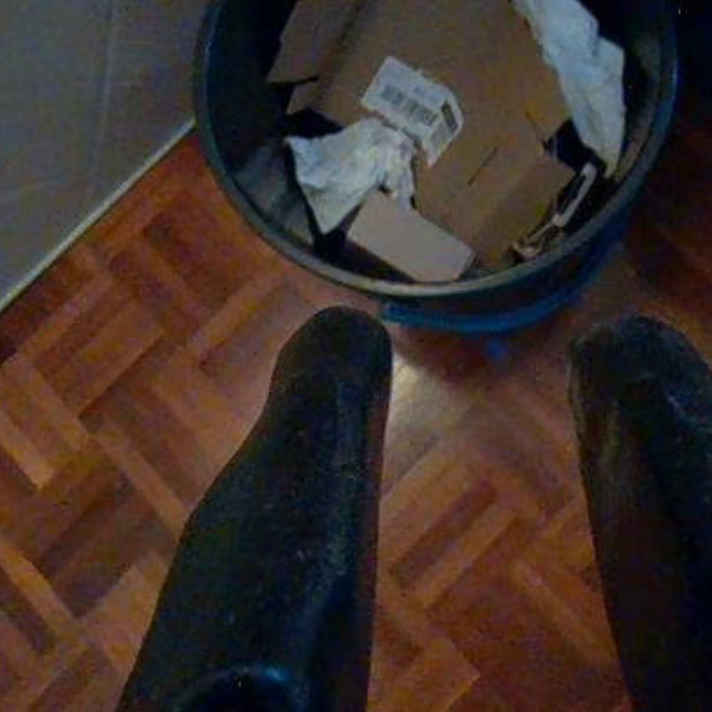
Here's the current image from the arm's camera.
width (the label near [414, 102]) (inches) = 1.8
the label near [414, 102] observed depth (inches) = 20.7
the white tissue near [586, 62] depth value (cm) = 42.7
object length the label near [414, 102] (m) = 0.072
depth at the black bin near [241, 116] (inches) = 17.9
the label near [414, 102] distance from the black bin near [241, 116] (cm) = 13.5
